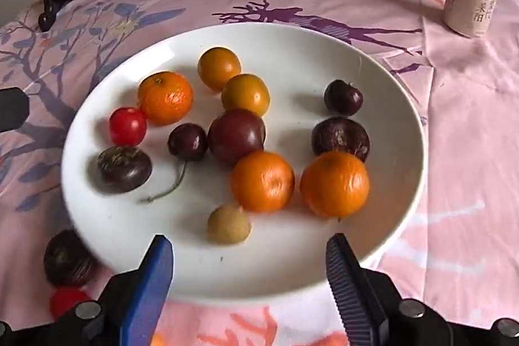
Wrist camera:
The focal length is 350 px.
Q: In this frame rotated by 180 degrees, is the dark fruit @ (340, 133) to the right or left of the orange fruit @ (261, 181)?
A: left
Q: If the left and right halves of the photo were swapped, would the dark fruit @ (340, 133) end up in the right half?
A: no
